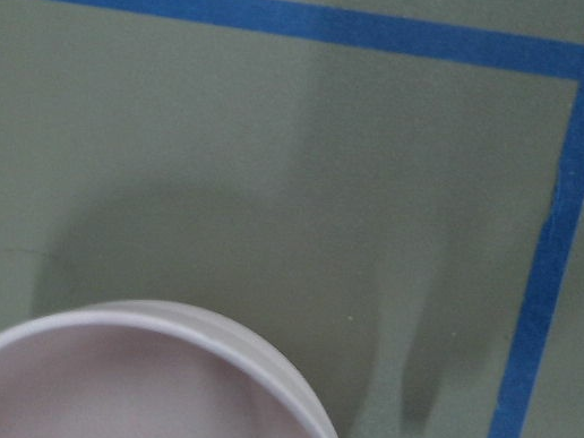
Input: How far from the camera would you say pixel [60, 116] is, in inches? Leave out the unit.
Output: 6.9
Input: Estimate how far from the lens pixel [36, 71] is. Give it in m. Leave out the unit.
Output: 0.174
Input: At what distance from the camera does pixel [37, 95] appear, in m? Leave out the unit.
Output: 0.175
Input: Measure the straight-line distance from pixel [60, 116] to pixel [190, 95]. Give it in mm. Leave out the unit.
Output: 46
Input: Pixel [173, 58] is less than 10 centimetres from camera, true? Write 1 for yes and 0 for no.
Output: 0
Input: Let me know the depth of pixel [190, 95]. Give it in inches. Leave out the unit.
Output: 6.7
